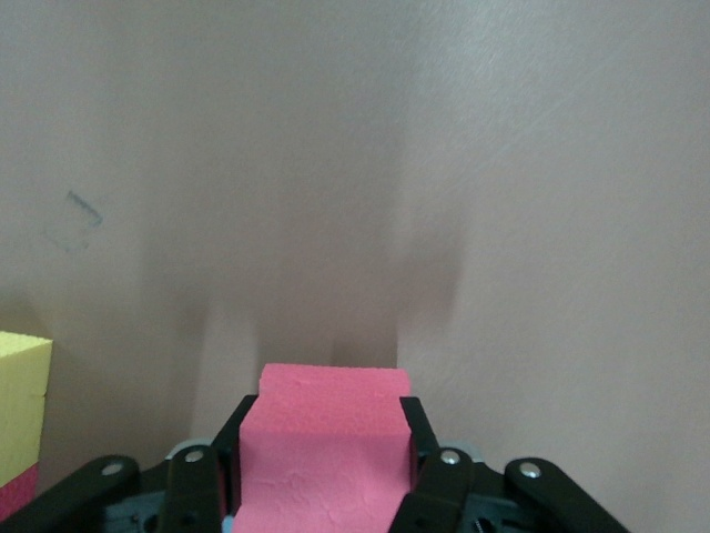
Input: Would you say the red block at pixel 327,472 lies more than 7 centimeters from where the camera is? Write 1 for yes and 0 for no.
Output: 1
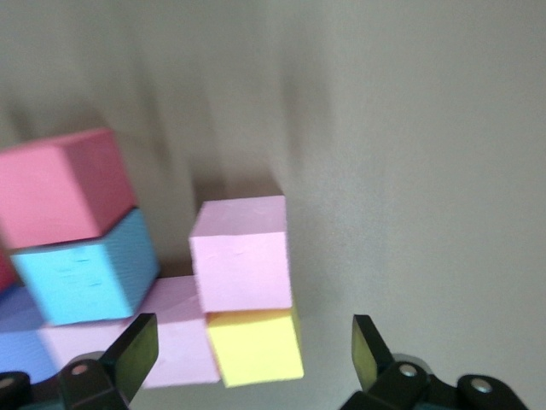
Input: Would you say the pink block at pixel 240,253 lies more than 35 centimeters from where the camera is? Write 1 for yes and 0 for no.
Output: 0
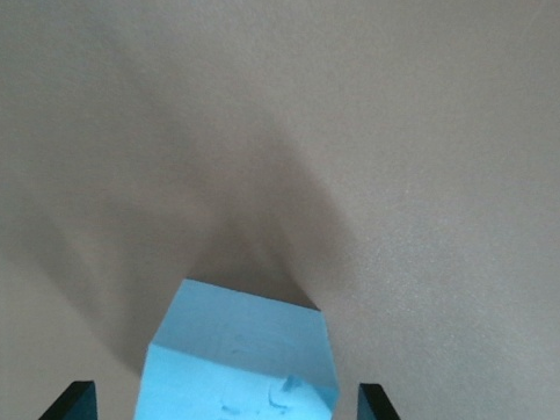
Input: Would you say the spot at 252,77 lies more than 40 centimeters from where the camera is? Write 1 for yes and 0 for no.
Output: 0
